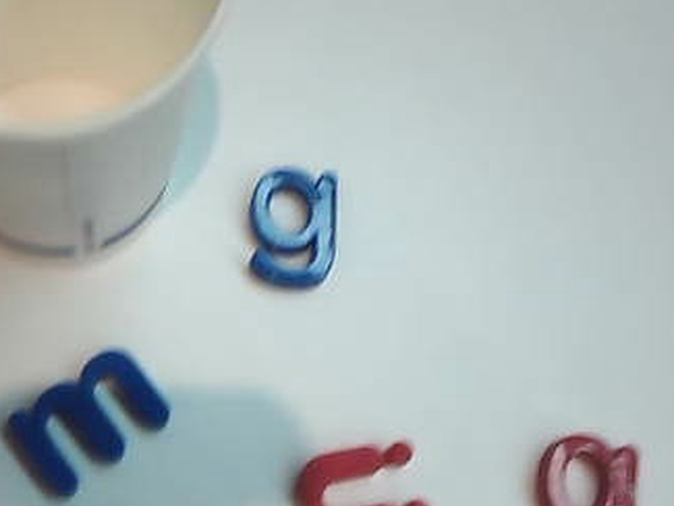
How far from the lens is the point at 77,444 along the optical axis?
0.705ft

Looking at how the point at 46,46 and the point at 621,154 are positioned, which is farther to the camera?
the point at 621,154

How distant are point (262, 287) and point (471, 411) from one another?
0.061 m

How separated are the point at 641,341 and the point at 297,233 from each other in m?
0.094

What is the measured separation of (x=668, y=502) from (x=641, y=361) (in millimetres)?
36

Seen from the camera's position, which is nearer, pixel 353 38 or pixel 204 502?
pixel 204 502

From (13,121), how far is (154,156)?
0.219 feet

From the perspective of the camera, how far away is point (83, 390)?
0.215m

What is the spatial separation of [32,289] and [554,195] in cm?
14.3

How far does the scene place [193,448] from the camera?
0.222 meters

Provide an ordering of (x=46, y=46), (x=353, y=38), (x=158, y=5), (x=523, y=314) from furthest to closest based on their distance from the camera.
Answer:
(x=353, y=38), (x=523, y=314), (x=46, y=46), (x=158, y=5)

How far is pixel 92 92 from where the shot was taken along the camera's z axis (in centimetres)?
24.5

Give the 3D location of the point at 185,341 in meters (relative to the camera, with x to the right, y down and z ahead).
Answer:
(-0.037, 0.022, 0.231)

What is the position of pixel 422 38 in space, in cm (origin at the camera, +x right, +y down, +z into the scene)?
(2.4, -6.1, 28.0)

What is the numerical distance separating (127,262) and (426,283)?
0.078m

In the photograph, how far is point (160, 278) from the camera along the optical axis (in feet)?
0.775

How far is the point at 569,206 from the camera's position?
0.269m

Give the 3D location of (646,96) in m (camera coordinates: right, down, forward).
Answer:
(0.087, -0.044, 0.288)

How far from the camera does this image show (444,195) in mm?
262

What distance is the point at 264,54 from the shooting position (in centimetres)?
26.8

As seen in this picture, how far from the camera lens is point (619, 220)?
270 mm

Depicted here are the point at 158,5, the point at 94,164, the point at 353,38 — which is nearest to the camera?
the point at 94,164

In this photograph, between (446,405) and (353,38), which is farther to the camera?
(353,38)
